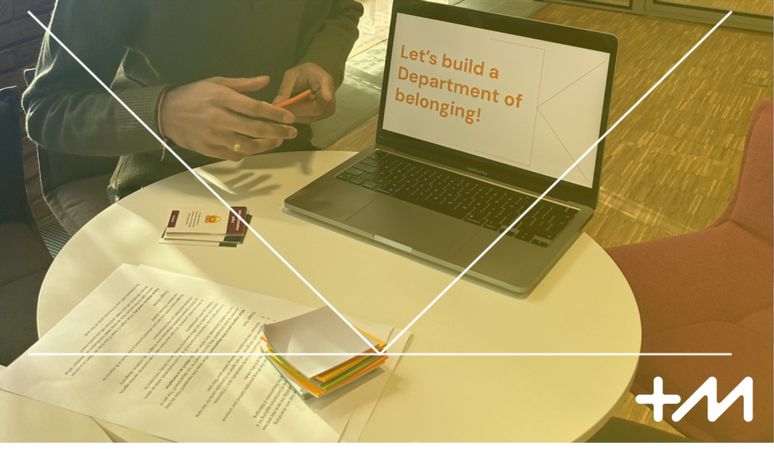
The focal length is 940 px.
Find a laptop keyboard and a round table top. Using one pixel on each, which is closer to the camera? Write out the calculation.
Laptop keyboard: pixel (459, 196), depth ≈ 113.5 cm
Round table top: pixel (395, 300), depth ≈ 100.3 cm
Comparison: 100.3 < 113.5
Closer: round table top
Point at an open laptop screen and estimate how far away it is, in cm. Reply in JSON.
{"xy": [496, 96], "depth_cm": 114.7}
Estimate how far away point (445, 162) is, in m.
1.200
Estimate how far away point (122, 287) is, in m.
1.009
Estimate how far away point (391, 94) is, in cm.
122.8
